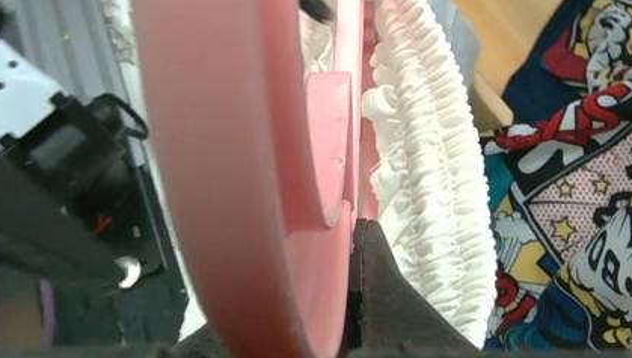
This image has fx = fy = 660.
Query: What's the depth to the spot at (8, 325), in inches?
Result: around 23.7 inches
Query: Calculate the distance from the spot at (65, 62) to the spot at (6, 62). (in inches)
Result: around 8.8 inches
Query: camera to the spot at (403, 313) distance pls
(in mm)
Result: around 89 millimeters
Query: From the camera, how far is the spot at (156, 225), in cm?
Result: around 62.4 centimeters
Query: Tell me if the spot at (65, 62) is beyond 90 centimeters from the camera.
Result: no
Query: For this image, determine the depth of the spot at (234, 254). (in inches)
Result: around 2.0 inches
